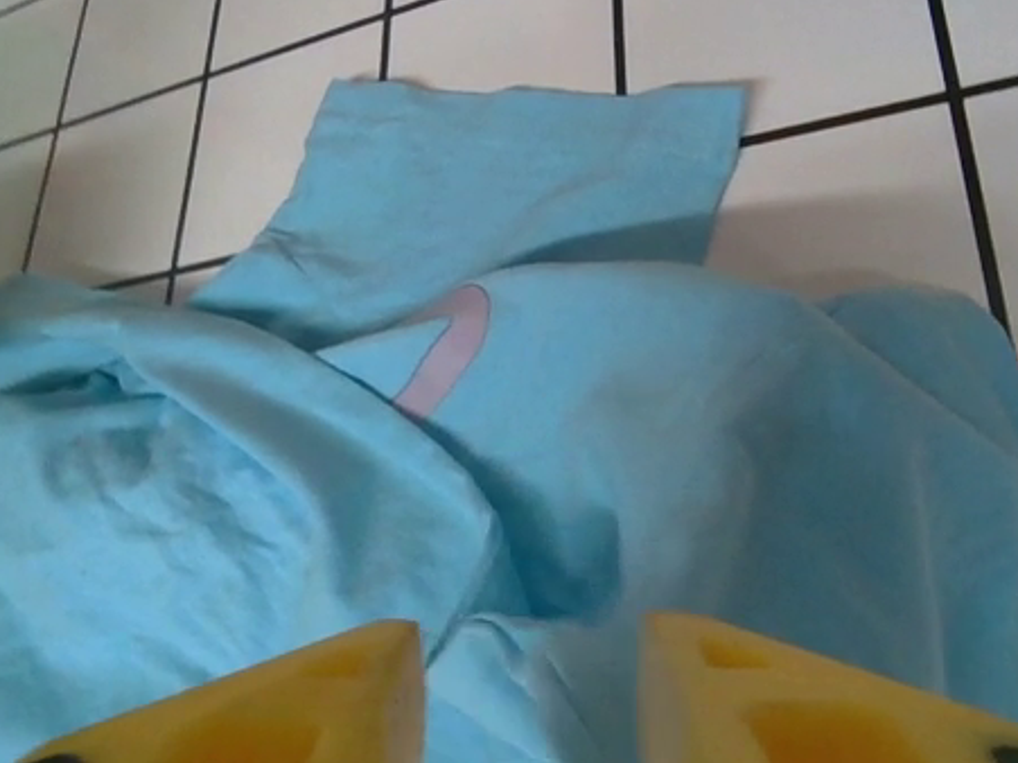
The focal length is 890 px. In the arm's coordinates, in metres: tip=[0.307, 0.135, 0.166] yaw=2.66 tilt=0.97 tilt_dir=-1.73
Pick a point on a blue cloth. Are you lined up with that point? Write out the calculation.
Blue cloth: at (468, 405)
Going straight down, the gripper lands at: (794, 708)
Gap right in the picture ~ -0.072 m
Gap up in the picture ~ 0.080 m
Picture right, in the arm's axes = (cos(yaw), sin(yaw)) = (cos(2.66), sin(2.66)) = (-0.886, 0.463)
Picture up, in the arm's axes = (-sin(yaw), cos(yaw)) = (-0.463, -0.886)
Move = gap right * picture right + gap up * picture up = -0.072 * (-0.886, 0.463) + 0.080 * (-0.463, -0.886) = (0.027, -0.104) m
Target = tip + move = (0.307, 0.135) + (0.027, -0.104) = (0.334, 0.031) m
Length of the move = sqrt(0.027**2 + (-0.104)**2) = 0.107 m
Lined up (within 0.02 m)? 0.107 >= 0.02, so no
